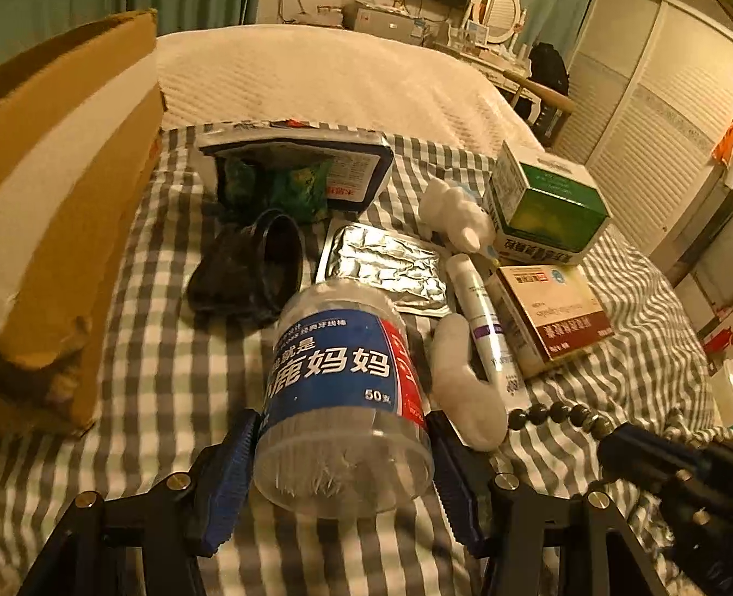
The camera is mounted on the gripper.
Where in the image can you see a foil blister sheet?
=> (381, 262)
